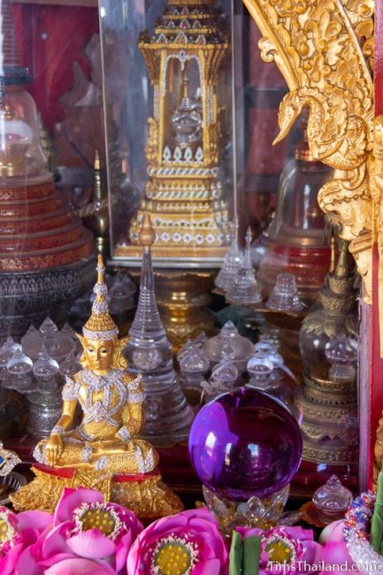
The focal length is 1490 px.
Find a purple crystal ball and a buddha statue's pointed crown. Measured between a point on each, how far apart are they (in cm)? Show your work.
Purple crystal ball: at (245, 445), depth ≈ 127.2 cm
Buddha statue's pointed crown: at (100, 311), depth ≈ 131.3 cm
Offset across the image ≈ 17.0 cm
Depth offset = 131.3 − 127.2 = 4.1 cm
Straight-line distance = √(offset across the image² + depth offset²) = √(17.0² + 4.1²) = 17.5 cm
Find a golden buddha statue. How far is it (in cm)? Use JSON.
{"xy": [101, 429], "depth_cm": 133.3}
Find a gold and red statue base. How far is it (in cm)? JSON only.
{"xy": [111, 488], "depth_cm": 132.1}
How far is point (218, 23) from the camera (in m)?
1.658
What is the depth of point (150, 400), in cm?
149.8
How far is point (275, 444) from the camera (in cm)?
128.0
